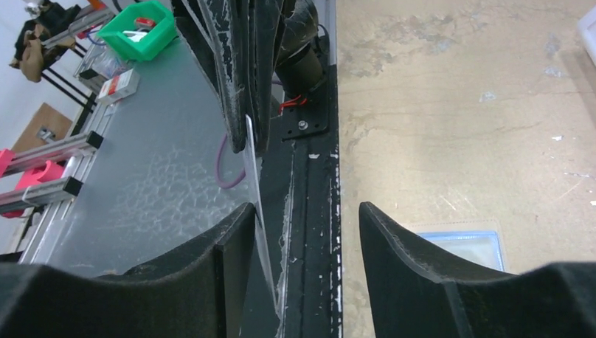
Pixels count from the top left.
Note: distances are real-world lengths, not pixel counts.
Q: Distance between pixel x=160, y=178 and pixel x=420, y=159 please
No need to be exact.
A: approx. 0.41 meters
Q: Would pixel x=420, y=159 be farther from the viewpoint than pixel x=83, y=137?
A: no
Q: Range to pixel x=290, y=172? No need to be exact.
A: approx. 0.42 meters
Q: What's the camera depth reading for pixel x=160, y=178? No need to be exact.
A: approx. 0.54 meters
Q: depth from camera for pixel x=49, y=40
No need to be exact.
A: approx. 1.45 meters
